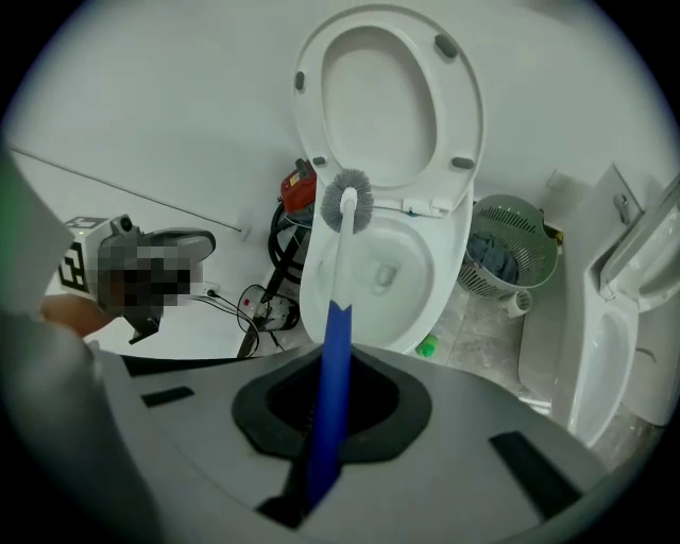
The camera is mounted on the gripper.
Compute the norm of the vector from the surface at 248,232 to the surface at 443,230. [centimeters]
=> 84.6 centimeters
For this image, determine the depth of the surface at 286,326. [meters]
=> Depth: 0.836 meters.
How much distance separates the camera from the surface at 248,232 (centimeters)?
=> 76.4 centimeters from the camera.
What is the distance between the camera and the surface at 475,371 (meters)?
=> Close to 0.483 meters.
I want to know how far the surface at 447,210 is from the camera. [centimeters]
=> Around 30.9 centimeters.
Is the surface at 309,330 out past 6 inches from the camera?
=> yes
